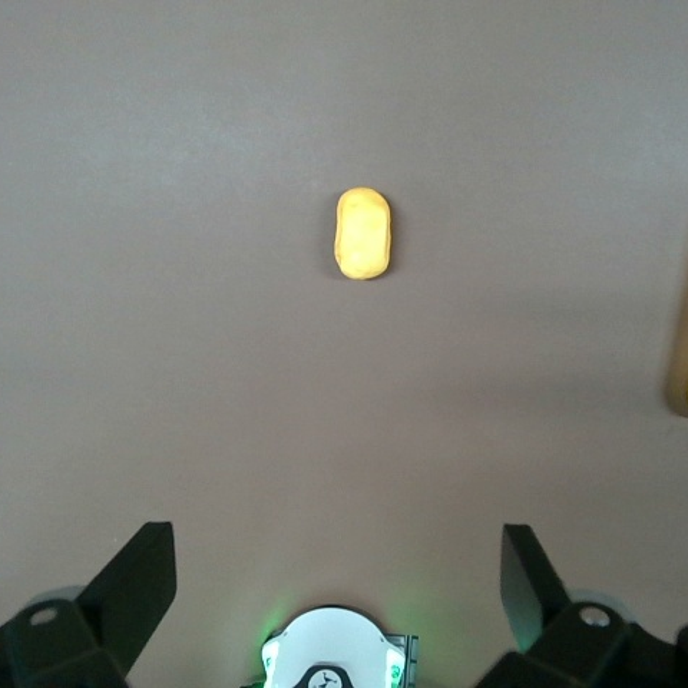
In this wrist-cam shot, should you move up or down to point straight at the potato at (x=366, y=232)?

up

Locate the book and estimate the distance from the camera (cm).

not in this picture

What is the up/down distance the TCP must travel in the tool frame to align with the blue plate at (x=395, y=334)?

not found

